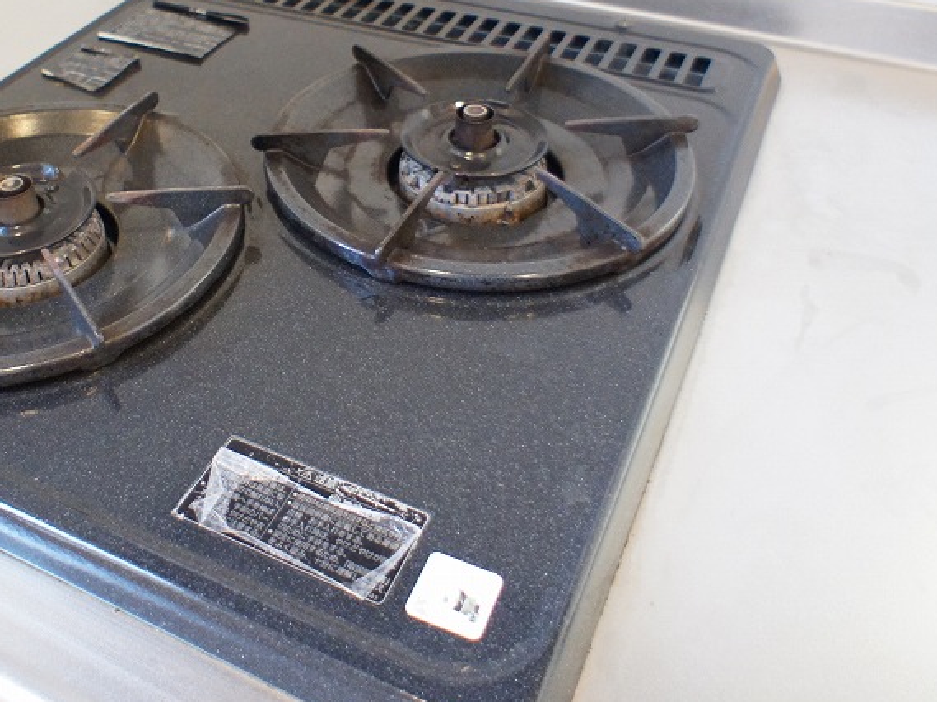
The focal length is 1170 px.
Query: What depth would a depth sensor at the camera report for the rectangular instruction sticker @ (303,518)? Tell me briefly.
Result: Its depth is about 43.4cm.
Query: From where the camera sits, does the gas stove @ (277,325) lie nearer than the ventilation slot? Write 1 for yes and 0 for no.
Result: 1
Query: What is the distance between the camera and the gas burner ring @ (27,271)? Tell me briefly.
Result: That's 51.9cm.
